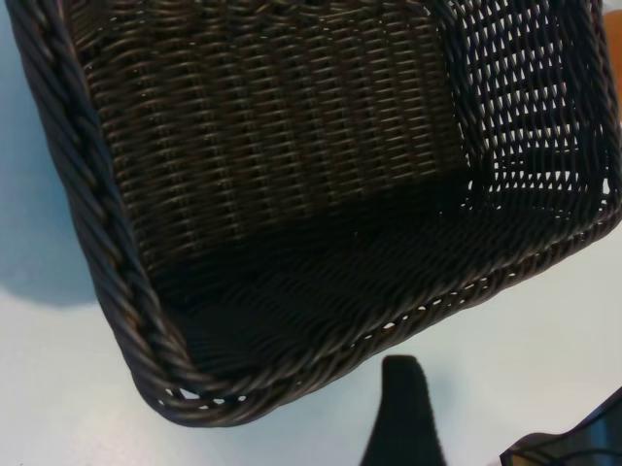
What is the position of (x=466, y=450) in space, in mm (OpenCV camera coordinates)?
(107, 163, 360)

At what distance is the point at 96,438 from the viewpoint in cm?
22.4

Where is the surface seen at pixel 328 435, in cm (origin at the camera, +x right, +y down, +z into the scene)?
(0.7, 12.3, 29.1)

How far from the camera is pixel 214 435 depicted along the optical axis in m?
0.253

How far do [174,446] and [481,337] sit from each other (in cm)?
21.6

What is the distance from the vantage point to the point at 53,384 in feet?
0.703

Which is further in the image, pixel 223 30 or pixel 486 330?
pixel 486 330

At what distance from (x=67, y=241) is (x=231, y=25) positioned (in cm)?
12.1

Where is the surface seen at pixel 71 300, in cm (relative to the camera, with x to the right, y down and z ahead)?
(-10.5, 3.4, 21.8)

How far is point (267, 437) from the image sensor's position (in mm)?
270

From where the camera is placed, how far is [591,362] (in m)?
0.441

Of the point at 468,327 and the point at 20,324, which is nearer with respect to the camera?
the point at 20,324

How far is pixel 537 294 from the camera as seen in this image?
0.392 m

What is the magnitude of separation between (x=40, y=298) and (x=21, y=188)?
0.152 feet

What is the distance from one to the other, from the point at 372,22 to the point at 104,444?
0.248 meters

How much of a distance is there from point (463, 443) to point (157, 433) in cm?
22.2

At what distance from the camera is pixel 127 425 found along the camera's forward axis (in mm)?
231

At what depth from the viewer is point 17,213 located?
8.21 inches

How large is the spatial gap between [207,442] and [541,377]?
0.276 metres

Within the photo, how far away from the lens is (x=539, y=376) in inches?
15.71
